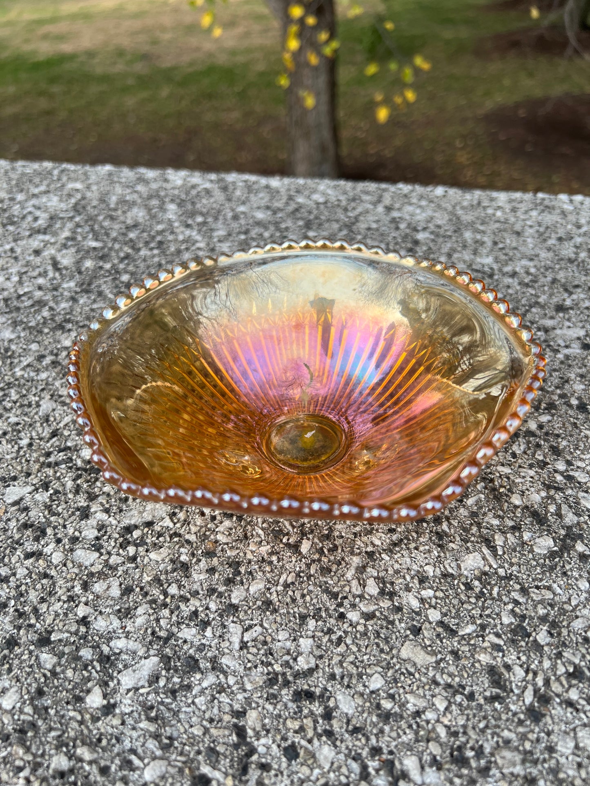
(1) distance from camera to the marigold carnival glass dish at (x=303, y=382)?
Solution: 0.411 m.
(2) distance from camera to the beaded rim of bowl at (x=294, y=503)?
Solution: 0.311 m.
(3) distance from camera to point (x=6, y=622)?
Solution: 0.350 m.
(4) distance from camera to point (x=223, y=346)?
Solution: 0.408 m.
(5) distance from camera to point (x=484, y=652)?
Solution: 0.336 m.
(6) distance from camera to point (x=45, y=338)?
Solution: 0.474 m.
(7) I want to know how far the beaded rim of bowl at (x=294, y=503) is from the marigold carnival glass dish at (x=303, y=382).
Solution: 0.107 m.
